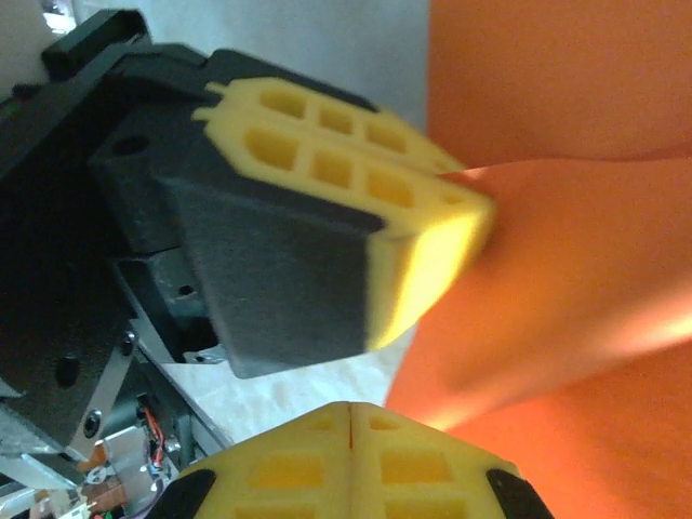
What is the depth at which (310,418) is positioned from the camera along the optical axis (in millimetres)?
81

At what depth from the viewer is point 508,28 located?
0.293ft

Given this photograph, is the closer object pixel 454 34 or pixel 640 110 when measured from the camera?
pixel 640 110

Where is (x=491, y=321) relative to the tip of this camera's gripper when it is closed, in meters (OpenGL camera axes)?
(0.035, 0.021, -0.011)

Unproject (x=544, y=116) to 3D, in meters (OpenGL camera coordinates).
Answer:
(0.041, 0.031, -0.088)

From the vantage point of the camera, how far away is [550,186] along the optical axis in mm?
89

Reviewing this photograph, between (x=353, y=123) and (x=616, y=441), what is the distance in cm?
9.0

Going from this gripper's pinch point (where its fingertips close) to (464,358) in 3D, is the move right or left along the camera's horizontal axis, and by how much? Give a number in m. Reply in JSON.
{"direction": "right", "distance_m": 0.031}

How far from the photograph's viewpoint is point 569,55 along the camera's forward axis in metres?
0.08

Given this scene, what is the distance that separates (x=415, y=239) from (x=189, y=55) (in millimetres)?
62

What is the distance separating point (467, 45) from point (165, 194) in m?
0.07

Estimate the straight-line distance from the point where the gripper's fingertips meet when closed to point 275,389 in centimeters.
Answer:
11.9

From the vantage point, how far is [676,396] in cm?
8.1

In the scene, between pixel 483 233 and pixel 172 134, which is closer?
pixel 172 134

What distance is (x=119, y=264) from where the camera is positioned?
8.2 cm

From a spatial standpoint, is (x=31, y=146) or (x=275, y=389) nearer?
(x=31, y=146)

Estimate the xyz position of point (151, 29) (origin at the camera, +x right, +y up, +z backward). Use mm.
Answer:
(-101, 122, -219)

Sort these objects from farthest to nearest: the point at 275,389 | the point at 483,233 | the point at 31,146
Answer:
the point at 275,389
the point at 483,233
the point at 31,146

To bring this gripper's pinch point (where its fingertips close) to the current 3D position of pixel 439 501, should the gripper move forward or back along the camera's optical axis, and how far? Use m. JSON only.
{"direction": "back", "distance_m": 0.035}

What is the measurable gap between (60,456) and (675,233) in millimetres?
123

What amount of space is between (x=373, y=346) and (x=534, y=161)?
0.173 ft

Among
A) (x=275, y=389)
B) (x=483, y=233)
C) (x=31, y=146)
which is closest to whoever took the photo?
(x=31, y=146)

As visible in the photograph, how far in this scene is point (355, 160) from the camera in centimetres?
8.3

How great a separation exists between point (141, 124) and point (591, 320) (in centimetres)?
9.5

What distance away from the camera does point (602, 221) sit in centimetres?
8.3

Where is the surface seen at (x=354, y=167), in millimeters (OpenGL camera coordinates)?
(2, 19, -82)

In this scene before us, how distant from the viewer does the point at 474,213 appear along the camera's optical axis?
0.09m
